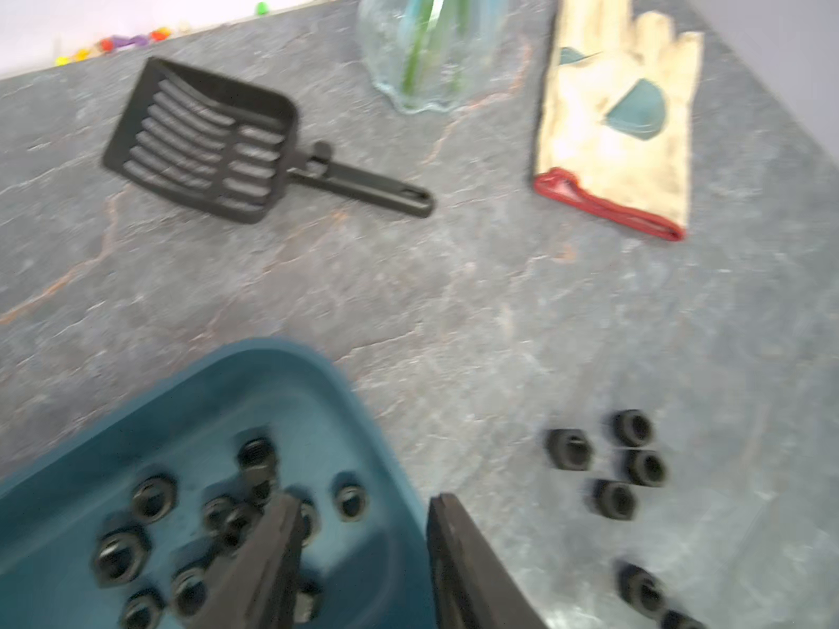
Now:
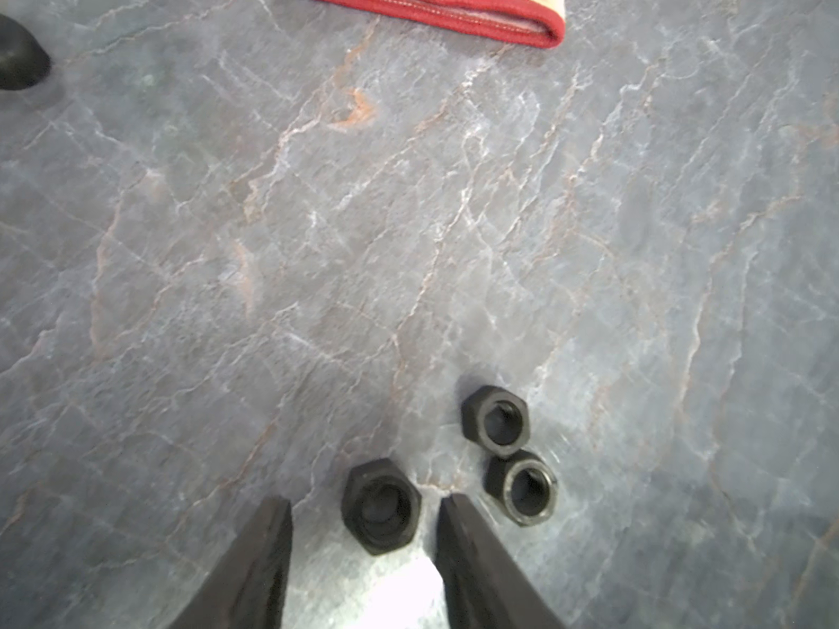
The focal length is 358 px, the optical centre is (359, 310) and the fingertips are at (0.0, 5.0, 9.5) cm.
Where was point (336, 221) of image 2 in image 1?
[552, 305]
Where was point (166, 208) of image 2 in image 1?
[474, 281]
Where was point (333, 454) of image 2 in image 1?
[543, 420]
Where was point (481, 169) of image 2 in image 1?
[631, 296]
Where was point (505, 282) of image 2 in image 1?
[641, 359]
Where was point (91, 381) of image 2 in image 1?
[436, 350]
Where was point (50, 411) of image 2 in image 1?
[419, 358]
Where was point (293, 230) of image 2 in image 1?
[531, 305]
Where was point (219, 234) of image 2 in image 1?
[496, 298]
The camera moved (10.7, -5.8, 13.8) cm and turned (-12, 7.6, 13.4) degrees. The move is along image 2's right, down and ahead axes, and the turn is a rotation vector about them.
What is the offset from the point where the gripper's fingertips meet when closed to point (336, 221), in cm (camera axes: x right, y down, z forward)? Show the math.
Match in image 1: (552, 305)
Lens distortion: small
With the camera's turn undone = (552, 305) rotated by (12, -7.6, -13.4) degrees = (486, 193)
Disparity in x = 486 - 336 = 150 px
Pixels from centre = 486 - 359 = 127 px
Depth = (focal length * move right - pixels from centre * move ahead) / disparity = (358 * 10.7 - 127 * 13.8) / 150 = (3830.6 - 1752.6) / 150 = 2078 / 150 = 13.9 cm
Right of the camera ~ -0.9 cm
Down from the camera ~ -3.3 cm
From the fingertips = (right, down, depth) - fingertips = (-0.9, -3.3, 13.9) - (0.0, 5.0, 9.5) = (-0.9, -8.3, 4.4) cm
Between the fingers? no
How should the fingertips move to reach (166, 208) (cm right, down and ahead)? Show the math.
Match in image 1: (474, 281)
Lens distortion: small
With the camera's turn undone = (474, 281) rotated by (12, -7.6, -13.4) degrees = (409, 185)
Disparity in x = 409 - 166 = 243 px
Pixels from centre = 409 - 359 = 50 px
Depth = (focal length * move right - pixels from centre * move ahead) / disparity = (358 * 10.7 - 50 * 13.8) / 243 = (3830.6 - 690) / 243 = 3140.6 / 243 = 12.9 cm
Right of the camera ~ -7.0 cm
Down from the camera ~ -3.4 cm
From the fingertips = (right, down, depth) - fingertips = (-7.0, -3.4, 12.9) - (0.0, 5.0, 9.5) = (-7.0, -8.4, 3.4) cm
Between the fingers? no
